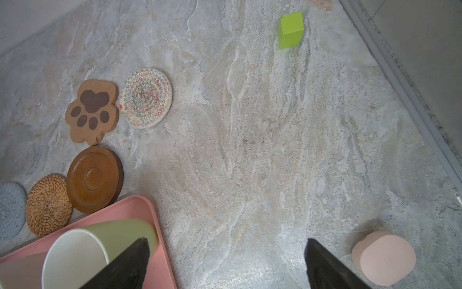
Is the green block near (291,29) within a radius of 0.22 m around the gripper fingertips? No
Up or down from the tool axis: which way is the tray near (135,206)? Down
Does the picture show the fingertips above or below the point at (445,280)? Above
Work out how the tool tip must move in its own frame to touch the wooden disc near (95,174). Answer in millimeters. Left 238 mm, then down 77 mm, then forward 186 mm
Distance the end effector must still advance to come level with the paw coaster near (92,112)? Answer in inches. About 10 in
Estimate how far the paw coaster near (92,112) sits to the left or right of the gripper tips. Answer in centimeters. Left 26 cm
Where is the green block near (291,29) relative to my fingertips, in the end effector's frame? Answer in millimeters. Right 97 mm, then up 133 mm, then forward 229 mm
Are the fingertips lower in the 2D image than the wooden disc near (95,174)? Yes
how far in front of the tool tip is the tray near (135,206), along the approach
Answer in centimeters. About 14 cm
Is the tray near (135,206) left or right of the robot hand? Left
